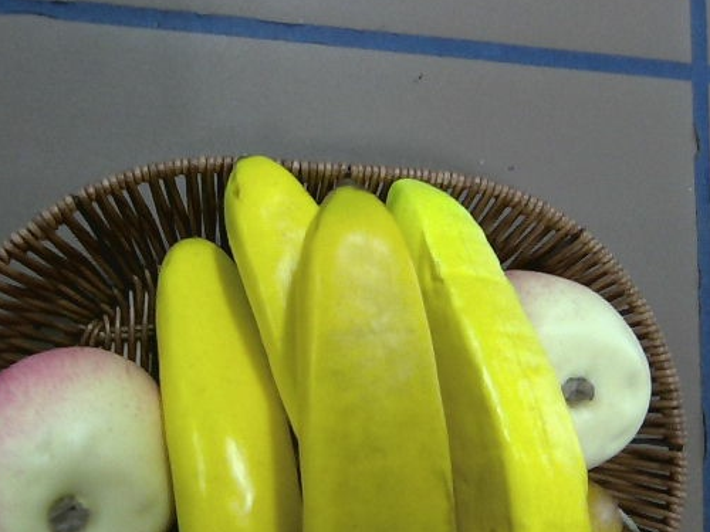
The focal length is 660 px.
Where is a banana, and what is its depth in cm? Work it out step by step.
Position in the image: (233, 466)
Edges: (165, 426), (282, 410)
Size in pixels = √((282 - 165)² + (426 - 410)²) = 118 px
Actual size ≈ 3.9 cm
Depth = focal length · actual size / size in pixels = 660 · 3.9 / 118 = 21.8 cm
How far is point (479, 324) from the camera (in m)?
0.20
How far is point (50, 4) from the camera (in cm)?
29.9
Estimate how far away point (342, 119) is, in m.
0.32
